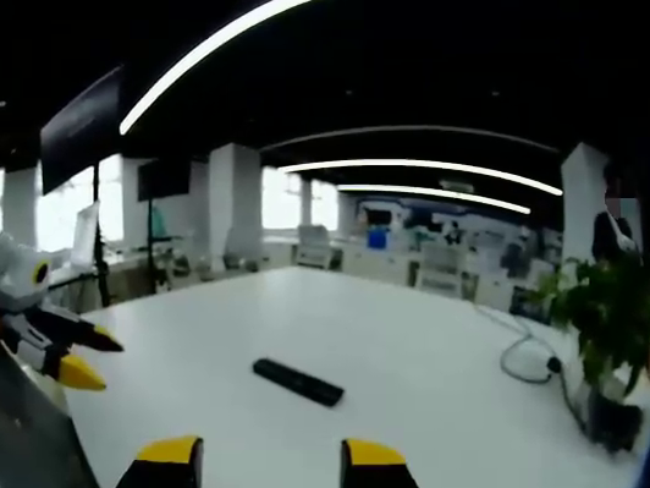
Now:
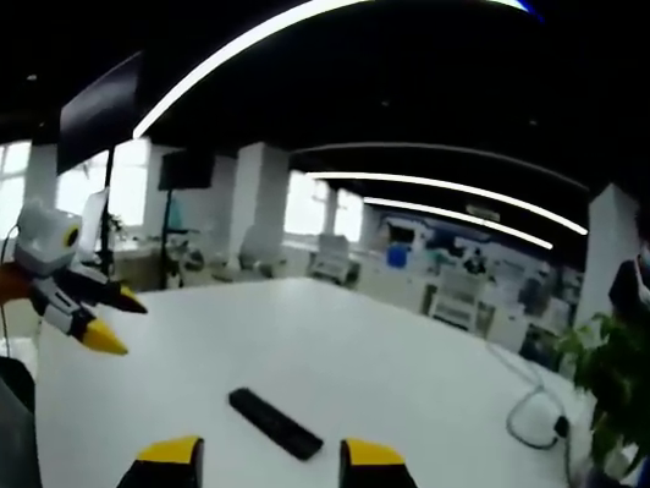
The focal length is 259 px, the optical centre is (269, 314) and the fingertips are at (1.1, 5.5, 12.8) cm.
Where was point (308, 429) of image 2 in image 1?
[329, 383]
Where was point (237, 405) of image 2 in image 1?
[261, 371]
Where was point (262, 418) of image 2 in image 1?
[285, 379]
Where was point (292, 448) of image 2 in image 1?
[316, 396]
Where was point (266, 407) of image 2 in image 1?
[289, 371]
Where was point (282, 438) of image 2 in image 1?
[305, 391]
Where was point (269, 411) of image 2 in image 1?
[291, 374]
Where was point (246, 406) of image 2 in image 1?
[269, 371]
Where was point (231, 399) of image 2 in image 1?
[254, 368]
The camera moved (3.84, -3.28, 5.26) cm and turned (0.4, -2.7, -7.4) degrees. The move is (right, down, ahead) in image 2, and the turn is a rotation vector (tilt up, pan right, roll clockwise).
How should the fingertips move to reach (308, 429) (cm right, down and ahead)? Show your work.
In image 1: (329, 383)
Lens distortion: too large to triangulate
Depth ~ 30.2 cm
Right of the camera ~ 5.0 cm
Down from the camera ~ 14.5 cm
Offset = (right, down, depth) - fingertips = (5.0, 14.5, 30.2) - (1.1, 5.5, 12.8) = (3.9, 9.0, 17.4) cm
Would the fingertips close on that exact spot? no
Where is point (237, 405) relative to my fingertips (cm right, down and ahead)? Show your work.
In image 1: (261, 371)
Lens distortion: too large to triangulate
Depth ~ 34.2 cm
Right of the camera ~ -4.4 cm
Down from the camera ~ 12.6 cm
Offset = (right, down, depth) - fingertips = (-4.4, 12.6, 34.2) - (1.1, 5.5, 12.8) = (-5.5, 7.1, 21.4) cm
Would the fingertips close on that exact spot? no
